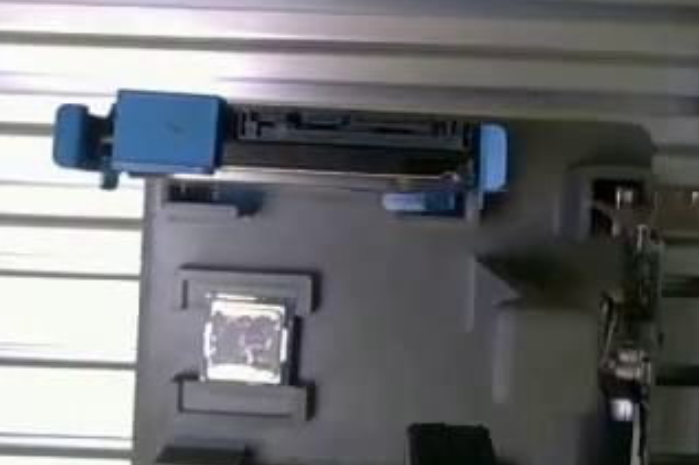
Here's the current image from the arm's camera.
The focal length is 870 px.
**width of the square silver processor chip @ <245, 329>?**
1.4 in.

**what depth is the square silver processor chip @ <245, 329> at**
14.2 in.

